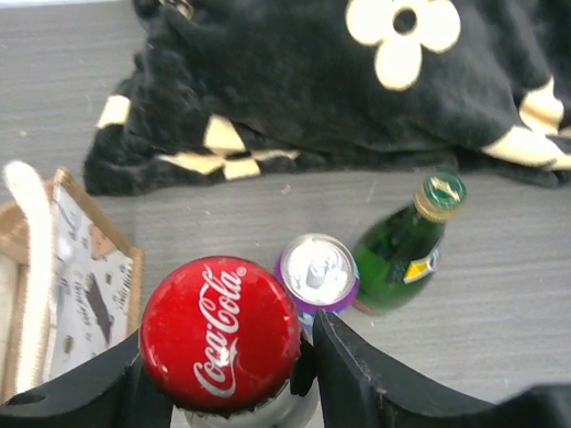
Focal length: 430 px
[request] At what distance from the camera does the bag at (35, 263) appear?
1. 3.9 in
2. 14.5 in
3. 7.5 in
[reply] 3
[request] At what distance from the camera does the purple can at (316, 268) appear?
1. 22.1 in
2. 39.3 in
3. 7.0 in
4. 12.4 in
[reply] 4
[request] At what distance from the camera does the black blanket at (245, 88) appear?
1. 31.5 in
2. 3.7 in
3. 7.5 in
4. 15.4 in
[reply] 4
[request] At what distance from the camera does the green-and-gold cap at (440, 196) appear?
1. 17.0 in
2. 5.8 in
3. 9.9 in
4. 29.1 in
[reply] 3
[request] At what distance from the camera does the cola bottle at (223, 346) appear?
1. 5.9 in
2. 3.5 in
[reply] 2
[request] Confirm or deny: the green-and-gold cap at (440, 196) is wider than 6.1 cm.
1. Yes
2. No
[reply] 2
